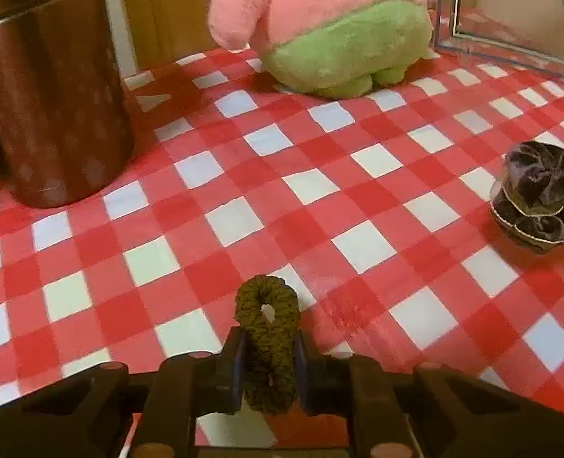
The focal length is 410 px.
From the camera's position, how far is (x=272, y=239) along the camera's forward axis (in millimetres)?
228

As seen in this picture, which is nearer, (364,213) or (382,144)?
(364,213)

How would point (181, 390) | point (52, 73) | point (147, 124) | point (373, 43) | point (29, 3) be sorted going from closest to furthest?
point (181, 390) < point (29, 3) < point (52, 73) < point (373, 43) < point (147, 124)

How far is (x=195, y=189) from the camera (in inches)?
10.01

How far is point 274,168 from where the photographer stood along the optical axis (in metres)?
0.265

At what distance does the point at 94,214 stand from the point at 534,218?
25.3 centimetres

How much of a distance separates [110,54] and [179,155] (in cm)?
8.7

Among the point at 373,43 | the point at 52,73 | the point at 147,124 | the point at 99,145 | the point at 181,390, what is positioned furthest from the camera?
the point at 147,124

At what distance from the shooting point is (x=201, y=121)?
0.985 ft

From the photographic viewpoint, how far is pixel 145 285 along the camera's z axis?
8.30 inches

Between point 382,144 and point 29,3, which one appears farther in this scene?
point 382,144

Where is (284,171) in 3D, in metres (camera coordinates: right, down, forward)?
(0.001, -0.037, 0.263)

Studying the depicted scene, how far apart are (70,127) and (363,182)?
18.7cm

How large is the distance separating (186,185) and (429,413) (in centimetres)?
21.5

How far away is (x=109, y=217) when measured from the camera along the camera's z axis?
0.794 ft

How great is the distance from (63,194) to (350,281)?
7.52 inches

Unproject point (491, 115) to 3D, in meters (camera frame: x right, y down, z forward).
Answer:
(0.181, -0.099, 0.309)

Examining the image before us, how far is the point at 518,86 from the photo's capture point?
13.64 inches

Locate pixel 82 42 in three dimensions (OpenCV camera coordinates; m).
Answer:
(-0.116, -0.110, 0.200)

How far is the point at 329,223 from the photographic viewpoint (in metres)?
0.234

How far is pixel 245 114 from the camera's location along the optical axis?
0.997 ft

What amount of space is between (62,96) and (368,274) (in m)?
0.203

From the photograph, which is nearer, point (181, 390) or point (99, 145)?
point (181, 390)
